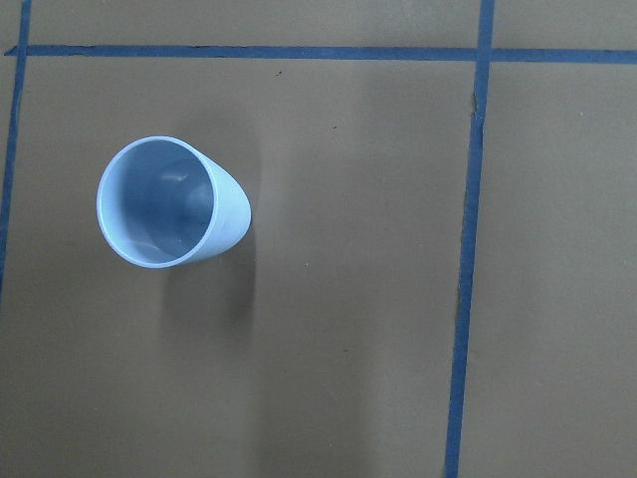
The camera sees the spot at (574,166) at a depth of 33.9 centimeters.
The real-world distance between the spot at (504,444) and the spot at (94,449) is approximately 33.2 centimeters.
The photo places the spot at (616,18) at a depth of 33.8 centimeters.
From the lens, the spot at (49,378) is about 39.7 centimeters away.
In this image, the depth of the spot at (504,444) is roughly 34.0 centimeters.
